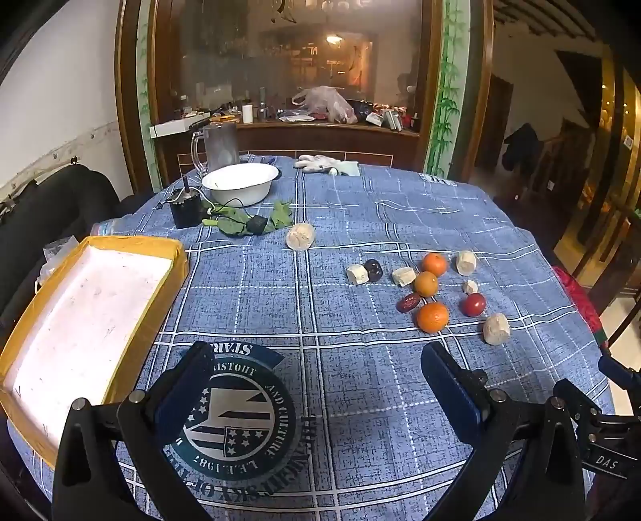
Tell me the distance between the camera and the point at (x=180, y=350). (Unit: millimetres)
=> 216mm.
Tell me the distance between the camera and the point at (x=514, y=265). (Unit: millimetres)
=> 355mm.
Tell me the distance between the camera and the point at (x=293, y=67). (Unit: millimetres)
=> 804mm.
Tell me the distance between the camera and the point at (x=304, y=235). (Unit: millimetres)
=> 336mm.
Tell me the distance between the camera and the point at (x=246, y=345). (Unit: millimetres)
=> 232mm.
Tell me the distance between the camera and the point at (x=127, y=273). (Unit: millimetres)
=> 286mm.
